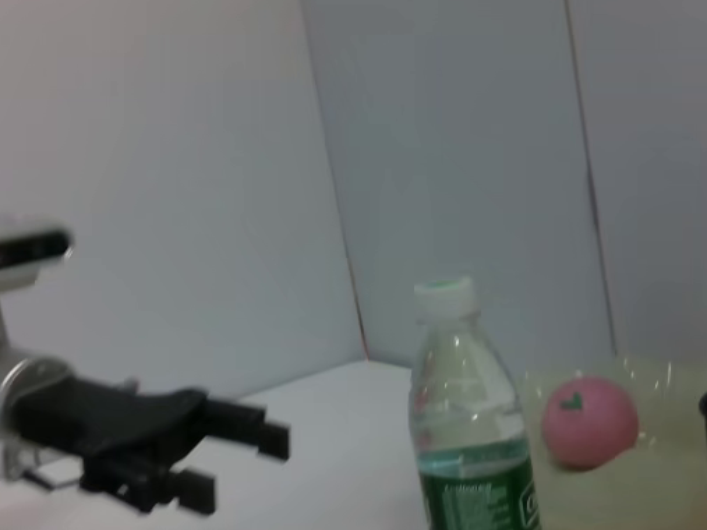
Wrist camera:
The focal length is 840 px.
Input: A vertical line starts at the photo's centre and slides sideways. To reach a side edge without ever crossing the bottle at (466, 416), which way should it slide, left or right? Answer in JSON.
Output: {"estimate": "left"}
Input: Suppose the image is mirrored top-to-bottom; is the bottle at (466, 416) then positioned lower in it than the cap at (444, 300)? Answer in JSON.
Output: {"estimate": "no"}
